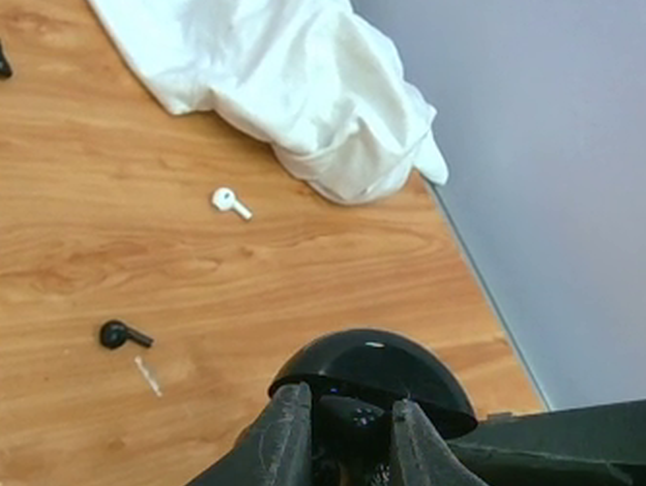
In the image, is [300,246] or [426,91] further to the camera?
[426,91]

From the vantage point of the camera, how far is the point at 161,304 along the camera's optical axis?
0.464m

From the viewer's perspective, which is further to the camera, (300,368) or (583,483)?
(583,483)

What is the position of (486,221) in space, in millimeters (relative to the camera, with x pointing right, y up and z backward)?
(177, 22, -817)

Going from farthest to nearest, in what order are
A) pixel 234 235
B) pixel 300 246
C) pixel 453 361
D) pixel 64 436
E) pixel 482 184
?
pixel 482 184
pixel 453 361
pixel 300 246
pixel 234 235
pixel 64 436

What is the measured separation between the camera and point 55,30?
0.537m

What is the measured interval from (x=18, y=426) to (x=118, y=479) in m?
0.057

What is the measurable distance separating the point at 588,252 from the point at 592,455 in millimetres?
596

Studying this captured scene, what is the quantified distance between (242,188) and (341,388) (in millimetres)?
433

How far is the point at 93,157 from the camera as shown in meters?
0.495

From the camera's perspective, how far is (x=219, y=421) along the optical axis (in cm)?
44.2

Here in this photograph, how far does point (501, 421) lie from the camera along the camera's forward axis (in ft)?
0.597

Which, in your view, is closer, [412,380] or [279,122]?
[412,380]

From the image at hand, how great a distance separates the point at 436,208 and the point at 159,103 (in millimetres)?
295

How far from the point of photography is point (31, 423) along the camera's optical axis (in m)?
0.372

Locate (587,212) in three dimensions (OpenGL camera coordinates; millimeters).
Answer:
(259, 30, -738)

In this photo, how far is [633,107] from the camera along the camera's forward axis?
703 mm

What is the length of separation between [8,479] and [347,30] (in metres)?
0.394

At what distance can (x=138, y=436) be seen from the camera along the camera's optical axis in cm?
40.4

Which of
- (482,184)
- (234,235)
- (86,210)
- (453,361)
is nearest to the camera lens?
(86,210)

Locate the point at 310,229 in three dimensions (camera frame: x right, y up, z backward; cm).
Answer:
(-0.9, 1.0, -59.6)

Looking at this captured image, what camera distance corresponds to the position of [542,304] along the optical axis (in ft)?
2.546

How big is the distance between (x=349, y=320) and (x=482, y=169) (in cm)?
32.2
